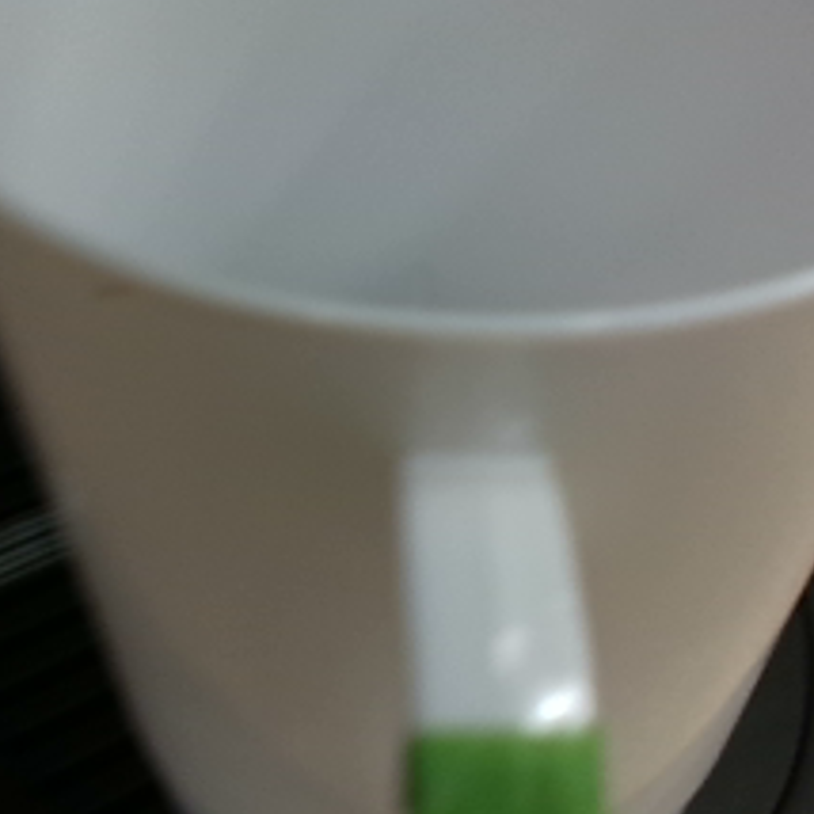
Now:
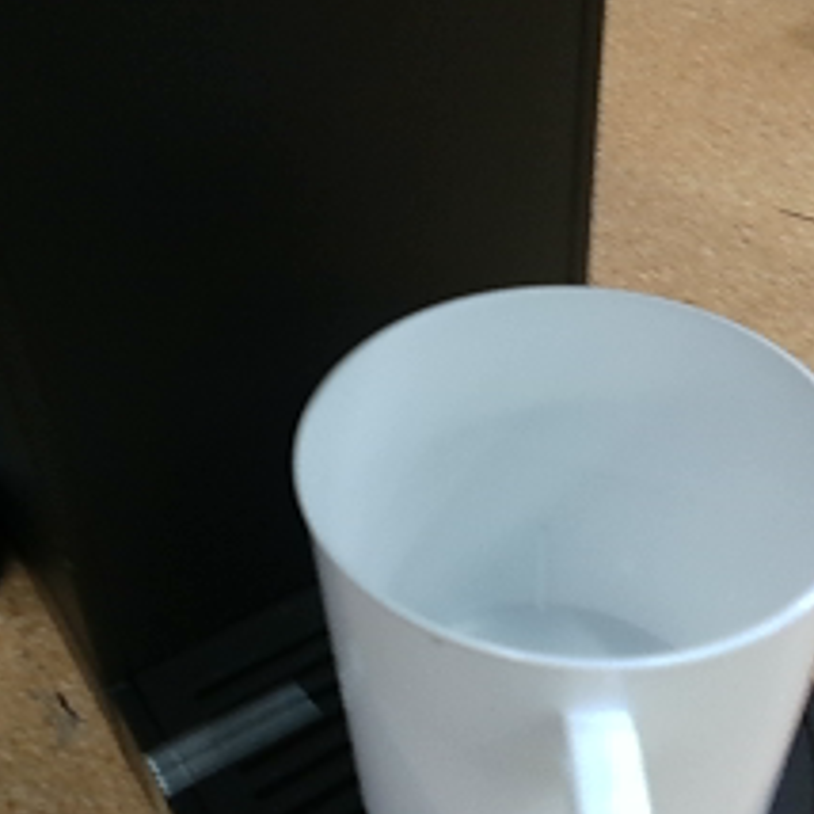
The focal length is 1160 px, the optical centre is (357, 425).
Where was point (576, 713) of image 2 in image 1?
[430, 455]
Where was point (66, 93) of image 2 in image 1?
out of view
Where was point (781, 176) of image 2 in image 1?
out of view
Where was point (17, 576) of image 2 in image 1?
out of view
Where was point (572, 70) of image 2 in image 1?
out of view
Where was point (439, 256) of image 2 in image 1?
out of view
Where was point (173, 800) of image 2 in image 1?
out of view
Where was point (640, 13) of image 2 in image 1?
out of view
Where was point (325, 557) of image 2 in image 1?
out of view
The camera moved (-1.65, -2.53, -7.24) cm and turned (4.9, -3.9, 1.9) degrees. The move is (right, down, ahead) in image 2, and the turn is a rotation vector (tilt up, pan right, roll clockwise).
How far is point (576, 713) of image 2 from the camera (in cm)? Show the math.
In image 1: (430, 455)
Lens distortion: small
With the camera's turn undone = (430, 455) rotated by (-4.9, 3.9, -1.9) degrees = (513, 551)
Disparity in y = 551 - 713 = -162 px
Pixels from centre = 551 - 425 = 126 px
Depth = (focal length * move down - pixels from centre * move ahead) / disparity = (1160 * (-2.53) - 126 * (-7.24)) / (-162) = (-2934.8 - (-912.24)) / (-162) = -2022.56 / (-162) = 12.5 cm
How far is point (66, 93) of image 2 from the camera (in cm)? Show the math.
In image 1: out of view, so can't triangulate
Estimated depth ≈ 16.0 cm
